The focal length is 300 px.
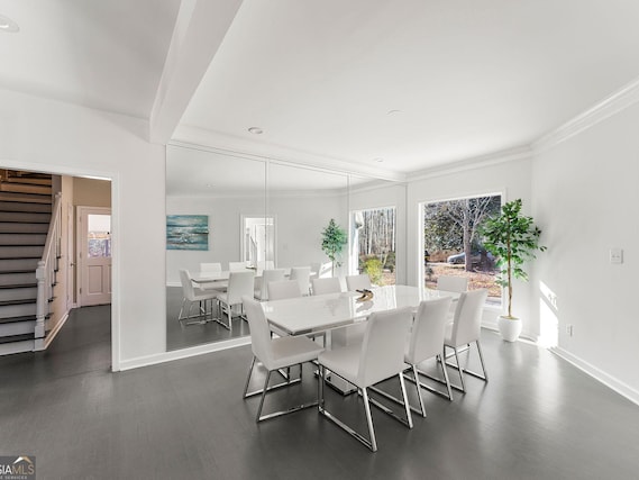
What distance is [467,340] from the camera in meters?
2.78

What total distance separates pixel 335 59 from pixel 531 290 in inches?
158

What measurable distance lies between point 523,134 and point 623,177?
1.27m

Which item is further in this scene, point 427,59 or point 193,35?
point 427,59

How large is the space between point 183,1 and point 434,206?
15.8 feet

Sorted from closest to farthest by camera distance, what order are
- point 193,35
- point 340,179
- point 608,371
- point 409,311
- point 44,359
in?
point 193,35 < point 409,311 < point 608,371 < point 44,359 < point 340,179

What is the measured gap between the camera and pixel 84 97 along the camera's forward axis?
278 centimetres

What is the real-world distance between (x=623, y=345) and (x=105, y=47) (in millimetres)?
4842

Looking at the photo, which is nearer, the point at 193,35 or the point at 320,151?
the point at 193,35

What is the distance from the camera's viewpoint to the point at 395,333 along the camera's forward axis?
202cm

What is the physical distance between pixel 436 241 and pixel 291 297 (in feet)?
10.6

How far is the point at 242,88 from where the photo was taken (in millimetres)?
2564

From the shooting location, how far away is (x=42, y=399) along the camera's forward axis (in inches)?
100

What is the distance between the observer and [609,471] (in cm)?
174

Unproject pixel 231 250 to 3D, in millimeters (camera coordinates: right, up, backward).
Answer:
(-1144, -131, -3927)

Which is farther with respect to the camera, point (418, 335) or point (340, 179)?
point (340, 179)

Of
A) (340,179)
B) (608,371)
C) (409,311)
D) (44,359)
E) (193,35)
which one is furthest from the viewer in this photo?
(340,179)

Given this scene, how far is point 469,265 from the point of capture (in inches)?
194

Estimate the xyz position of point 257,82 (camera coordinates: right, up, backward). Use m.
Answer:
(-0.51, 1.30, -2.47)

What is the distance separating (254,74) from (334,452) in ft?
9.08

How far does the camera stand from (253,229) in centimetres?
407

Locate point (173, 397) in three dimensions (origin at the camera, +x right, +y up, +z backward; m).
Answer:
(-1.26, -1.36, -2.60)

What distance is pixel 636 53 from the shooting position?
208cm
